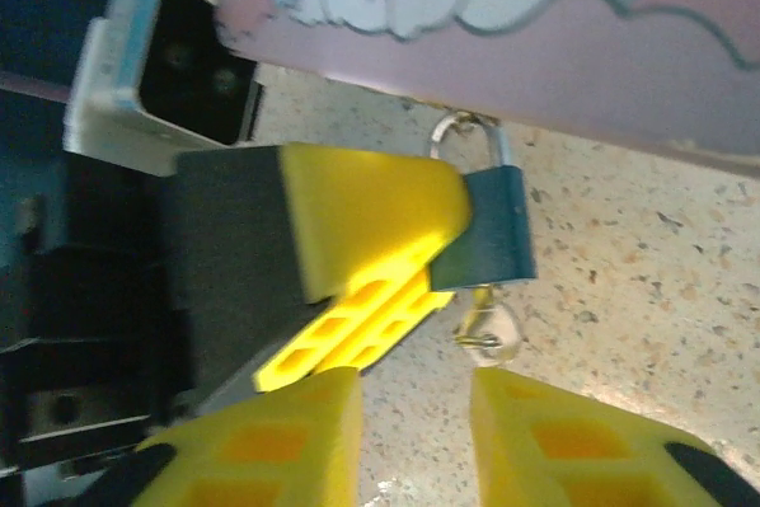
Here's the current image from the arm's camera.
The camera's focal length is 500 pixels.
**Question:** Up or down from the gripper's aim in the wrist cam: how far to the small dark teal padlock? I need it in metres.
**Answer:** up by 0.020 m

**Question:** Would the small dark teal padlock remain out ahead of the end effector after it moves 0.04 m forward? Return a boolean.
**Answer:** false

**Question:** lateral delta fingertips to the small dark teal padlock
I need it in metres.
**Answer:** right by 0.017 m

